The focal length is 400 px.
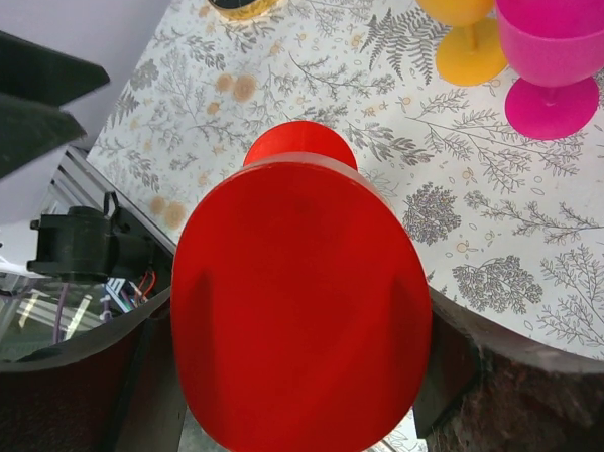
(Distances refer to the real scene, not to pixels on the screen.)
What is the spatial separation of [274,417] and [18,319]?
874mm

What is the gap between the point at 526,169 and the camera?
363 millimetres

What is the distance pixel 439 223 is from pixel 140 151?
0.468 meters

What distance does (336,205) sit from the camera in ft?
0.305

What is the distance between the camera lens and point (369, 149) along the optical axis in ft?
1.444

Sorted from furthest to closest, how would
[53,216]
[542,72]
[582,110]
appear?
[53,216]
[582,110]
[542,72]

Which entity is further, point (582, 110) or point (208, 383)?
point (582, 110)

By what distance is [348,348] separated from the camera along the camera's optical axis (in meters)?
0.100

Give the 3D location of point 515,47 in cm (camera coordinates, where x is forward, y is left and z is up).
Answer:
(25.0, -13.6, 11.4)

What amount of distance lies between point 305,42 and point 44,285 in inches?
25.46

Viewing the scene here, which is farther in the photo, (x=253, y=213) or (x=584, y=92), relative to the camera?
(x=584, y=92)

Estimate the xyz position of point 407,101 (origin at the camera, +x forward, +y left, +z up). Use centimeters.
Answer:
(42.9, -11.5, 13.6)

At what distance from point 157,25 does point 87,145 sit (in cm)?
25.0

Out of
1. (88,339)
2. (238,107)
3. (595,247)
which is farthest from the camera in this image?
(238,107)

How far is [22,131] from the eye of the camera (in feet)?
0.589

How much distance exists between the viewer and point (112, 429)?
0.068m

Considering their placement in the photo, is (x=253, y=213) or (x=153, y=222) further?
(x=153, y=222)

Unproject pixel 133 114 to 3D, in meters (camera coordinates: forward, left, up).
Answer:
(0.646, 0.276, 0.183)

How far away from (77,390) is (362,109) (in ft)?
1.439

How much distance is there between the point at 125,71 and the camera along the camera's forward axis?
71.0cm

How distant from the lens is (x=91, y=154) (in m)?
0.681

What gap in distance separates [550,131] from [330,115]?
0.750 ft

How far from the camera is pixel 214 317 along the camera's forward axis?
0.100m
